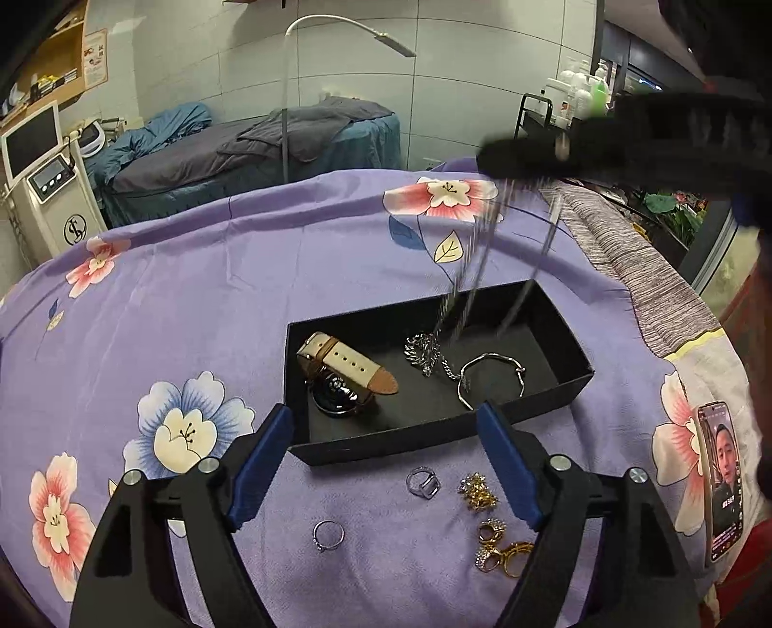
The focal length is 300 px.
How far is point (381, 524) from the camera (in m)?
0.15
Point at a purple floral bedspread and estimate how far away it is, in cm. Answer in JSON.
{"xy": [143, 345], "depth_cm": 24.1}
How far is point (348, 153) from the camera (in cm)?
74.1
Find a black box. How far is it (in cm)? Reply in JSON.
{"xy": [545, 338], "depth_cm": 21.5}
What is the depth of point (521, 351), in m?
0.23
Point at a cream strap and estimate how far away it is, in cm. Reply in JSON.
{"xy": [323, 349], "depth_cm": 16.8}
